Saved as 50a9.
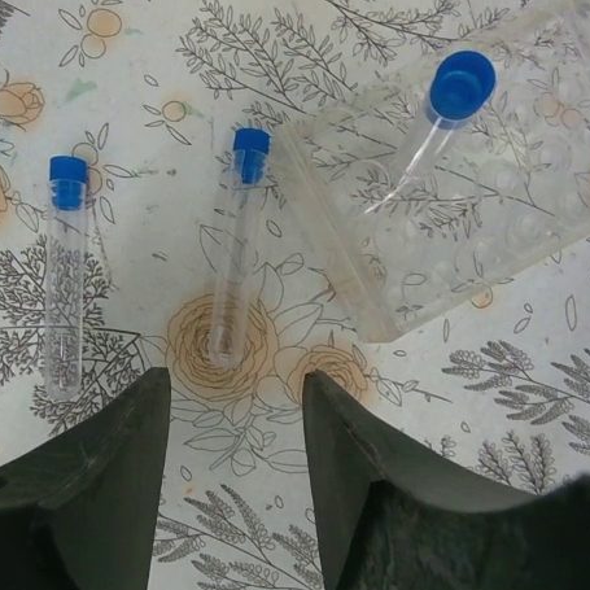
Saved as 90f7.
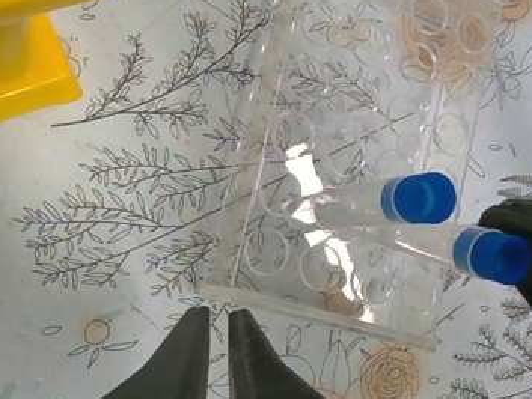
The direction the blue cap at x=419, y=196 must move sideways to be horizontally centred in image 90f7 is left.
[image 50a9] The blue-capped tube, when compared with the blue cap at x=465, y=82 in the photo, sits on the left.
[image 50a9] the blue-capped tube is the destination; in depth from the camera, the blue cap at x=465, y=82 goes farther
